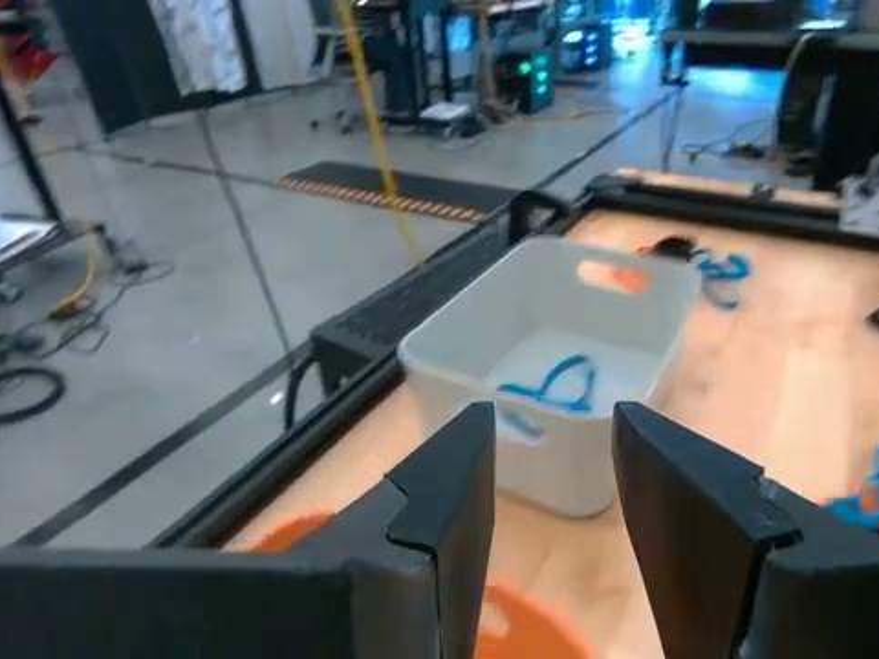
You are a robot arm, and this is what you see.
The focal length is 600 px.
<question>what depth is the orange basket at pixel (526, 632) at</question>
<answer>8.2 inches.</answer>
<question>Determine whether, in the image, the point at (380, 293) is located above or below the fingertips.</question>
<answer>Above.</answer>
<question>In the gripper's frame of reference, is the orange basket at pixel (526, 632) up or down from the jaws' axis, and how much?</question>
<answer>Down by 4.5 inches.</answer>
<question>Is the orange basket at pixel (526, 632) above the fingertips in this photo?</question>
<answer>No.</answer>
